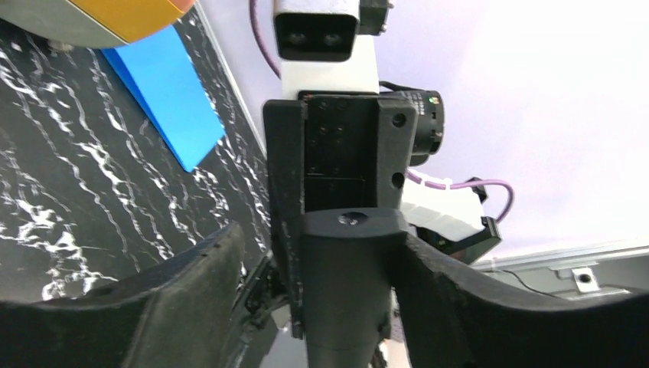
1. How far does point [547, 75] lie from the point of view of this shot? No need to be exact.
Somewhere near 65 cm.
2. between point [215, 213] and point [164, 238] which is further from camera
Point [215, 213] is deeper.
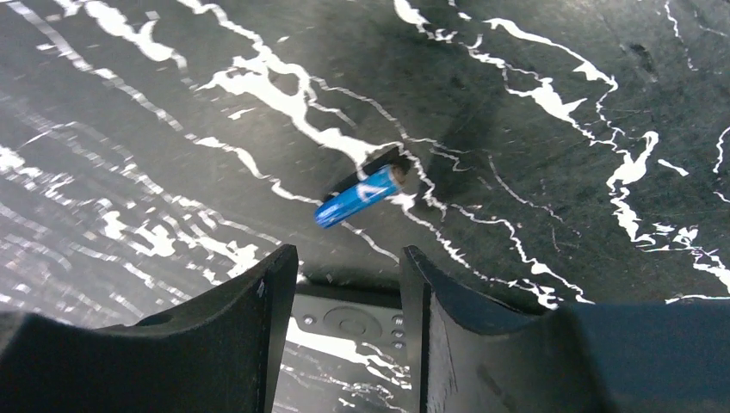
3. How far does point [572, 151] lie from the point of view of this shot? No need to be exact.
Somewhere near 13 cm.
4. between point [333, 257] and point [665, 127] which is further from camera
Point [333, 257] is deeper.
